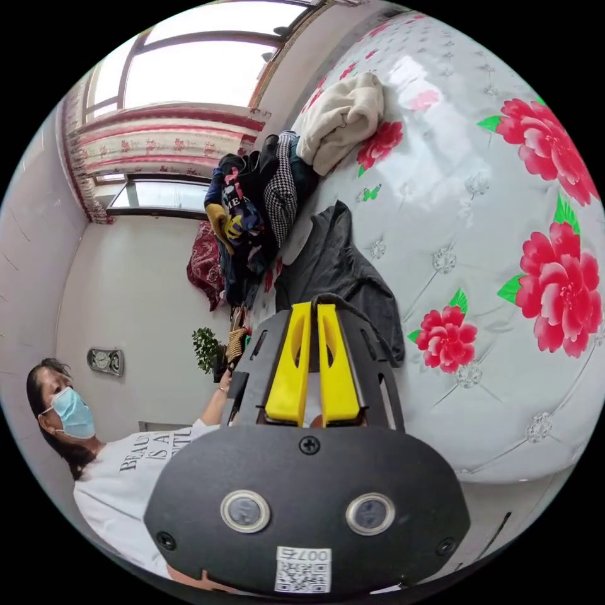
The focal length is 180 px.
How far does the camera sit from pixel [360, 261]? A rough figure will do.
=> 350 mm.
Say which is nearer to the lens: the plant or pixel [364, 284].
=> Pixel [364, 284].
depth of pixel [167, 399]
A rough figure will do.
=> 1607 mm.
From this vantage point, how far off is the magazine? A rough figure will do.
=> I can't see the magazine here.
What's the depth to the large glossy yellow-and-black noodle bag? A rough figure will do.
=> I'd need a view that shows the large glossy yellow-and-black noodle bag, and this one doesn't.
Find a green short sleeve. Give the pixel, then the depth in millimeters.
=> No green short sleeve in view, so I can't say.
